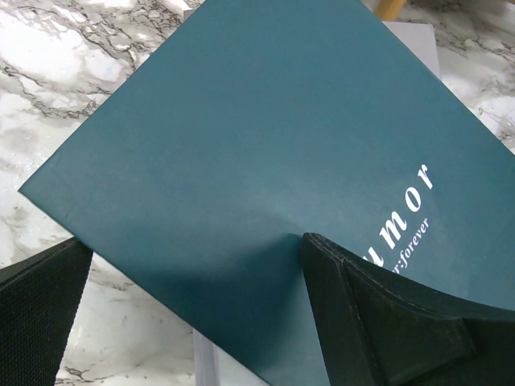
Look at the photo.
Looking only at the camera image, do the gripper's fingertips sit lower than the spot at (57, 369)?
No.

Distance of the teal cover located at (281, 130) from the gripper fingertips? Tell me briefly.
6.1 centimeters, roughly.

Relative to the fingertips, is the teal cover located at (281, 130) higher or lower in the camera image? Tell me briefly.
The teal cover located at (281, 130) is higher in the camera image.

